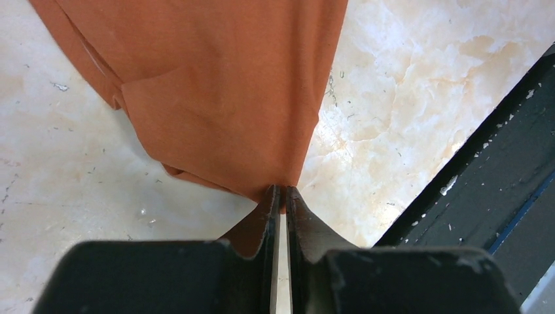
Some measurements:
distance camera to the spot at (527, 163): 20.6 centimeters
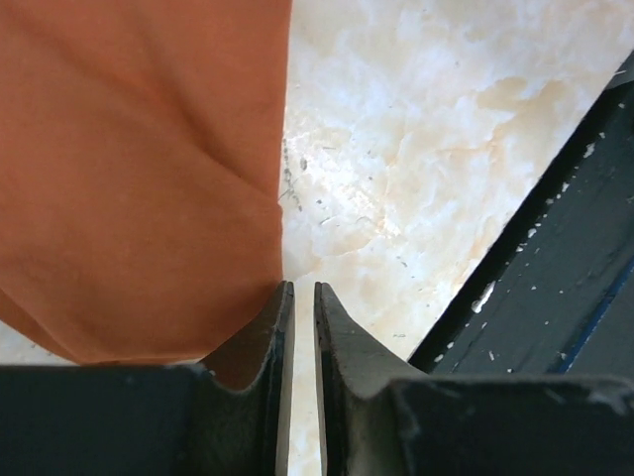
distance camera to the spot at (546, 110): 21.1 centimeters
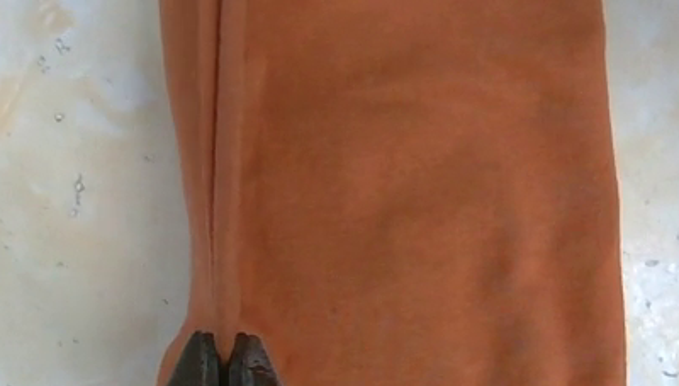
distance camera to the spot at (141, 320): 19.3 centimeters
